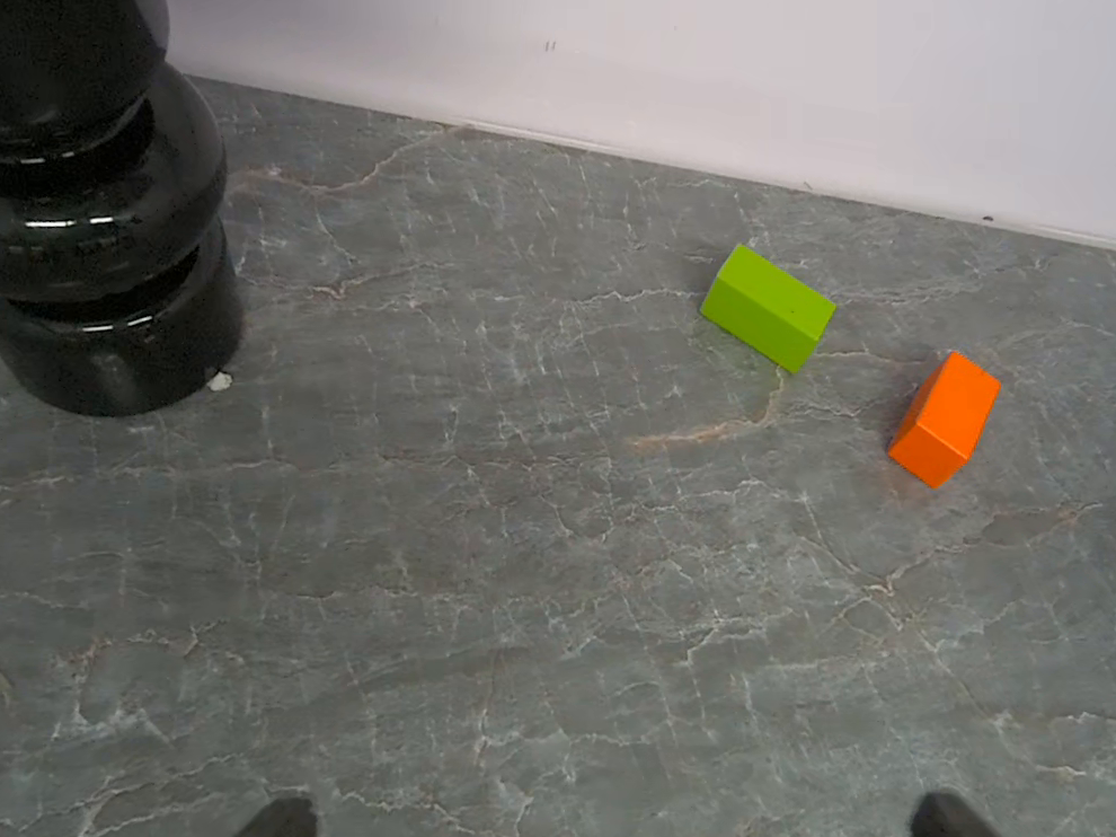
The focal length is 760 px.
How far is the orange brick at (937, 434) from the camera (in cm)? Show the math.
Real size: about 6.4 cm
Edges: (916, 475), (976, 364)
Size in pixels = sqrt((976 - 916)^2 + (475 - 364)^2) = 126 px
Depth = focal length * real size / size in pixels = 760 * 6.4 / 126 = 38.6 cm
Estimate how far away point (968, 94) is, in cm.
46.6
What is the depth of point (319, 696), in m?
0.272
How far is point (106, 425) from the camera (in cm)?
30.6
